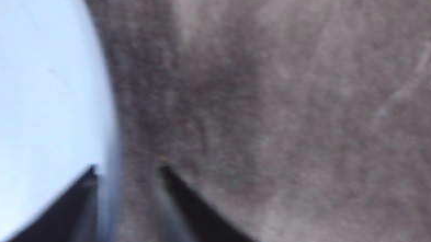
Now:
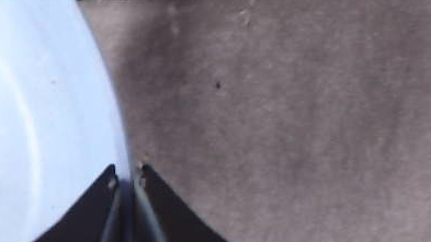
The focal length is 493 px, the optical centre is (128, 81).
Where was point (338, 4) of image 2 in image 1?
out of view
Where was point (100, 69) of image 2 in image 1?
moved
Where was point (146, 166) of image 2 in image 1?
on the gripper
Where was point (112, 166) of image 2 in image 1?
on the gripper
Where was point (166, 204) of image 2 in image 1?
on the gripper
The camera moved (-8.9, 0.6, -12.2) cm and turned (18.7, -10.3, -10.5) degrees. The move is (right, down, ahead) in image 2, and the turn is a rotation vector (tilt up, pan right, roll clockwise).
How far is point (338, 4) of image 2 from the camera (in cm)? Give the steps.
Match in image 1: out of view, so can't triangulate
Estimated depth ≈ 28.3 cm
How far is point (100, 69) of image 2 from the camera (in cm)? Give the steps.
Match in image 1: it moved, so can't triangulate
Estimated depth ≈ 13.1 cm
